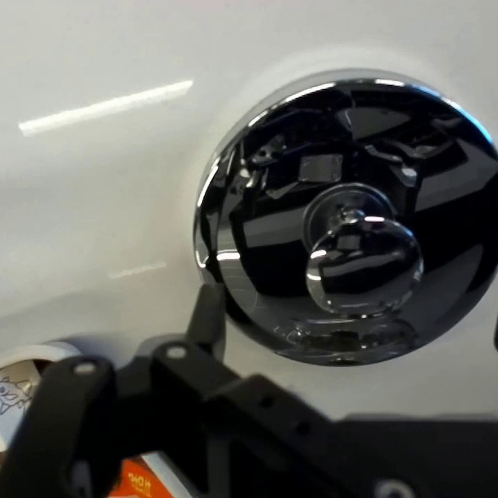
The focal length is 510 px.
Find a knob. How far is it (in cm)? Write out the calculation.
Position in the image: (366, 260)
Endpoints: (311, 251), (419, 283)
Size in the image = sqrt((419 - 311)^2 + (283 - 251)^2) = 113 px
True size ≈ 4.6 cm
Distance = focal length * true size / size in the image = 510 * 4.6 / 113 = 20.8 cm
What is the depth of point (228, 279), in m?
0.209
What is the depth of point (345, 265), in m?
0.200
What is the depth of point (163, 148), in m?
0.200
